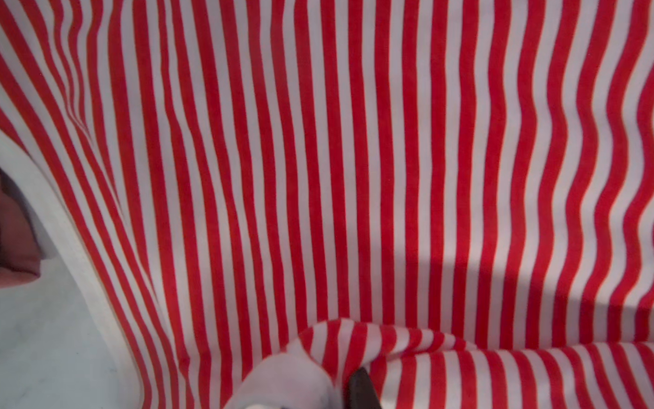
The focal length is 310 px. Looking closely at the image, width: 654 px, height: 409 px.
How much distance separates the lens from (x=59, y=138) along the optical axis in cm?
14.4

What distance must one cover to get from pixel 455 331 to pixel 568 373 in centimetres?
4.2

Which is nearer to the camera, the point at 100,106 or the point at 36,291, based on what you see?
the point at 100,106

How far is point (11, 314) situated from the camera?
0.576 feet

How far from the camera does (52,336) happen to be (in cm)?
17.4

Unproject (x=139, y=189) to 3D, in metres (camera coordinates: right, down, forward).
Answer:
(-0.084, -0.006, 0.143)

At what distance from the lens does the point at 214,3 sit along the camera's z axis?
0.396 ft

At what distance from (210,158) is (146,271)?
64 mm

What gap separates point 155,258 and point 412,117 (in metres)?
0.130

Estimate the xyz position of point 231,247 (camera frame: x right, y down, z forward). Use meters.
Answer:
(-0.044, 0.019, 0.144)

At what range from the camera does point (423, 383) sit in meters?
0.116

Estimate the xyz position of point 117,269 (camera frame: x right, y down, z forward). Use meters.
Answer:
(-0.103, 0.030, 0.156)

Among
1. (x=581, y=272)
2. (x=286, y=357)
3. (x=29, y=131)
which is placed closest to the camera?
(x=286, y=357)

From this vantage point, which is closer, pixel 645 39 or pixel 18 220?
pixel 645 39

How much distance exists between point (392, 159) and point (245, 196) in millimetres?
64

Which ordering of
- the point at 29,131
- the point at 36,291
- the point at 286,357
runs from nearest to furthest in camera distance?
the point at 286,357
the point at 29,131
the point at 36,291

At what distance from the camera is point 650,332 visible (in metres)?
0.121

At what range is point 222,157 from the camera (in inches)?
5.30

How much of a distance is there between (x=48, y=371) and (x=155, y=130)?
15.4 cm

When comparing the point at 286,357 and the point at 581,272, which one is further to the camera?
the point at 581,272

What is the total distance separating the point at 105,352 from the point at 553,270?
8.69 inches

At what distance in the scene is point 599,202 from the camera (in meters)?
0.114

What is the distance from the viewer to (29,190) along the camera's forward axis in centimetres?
14.8
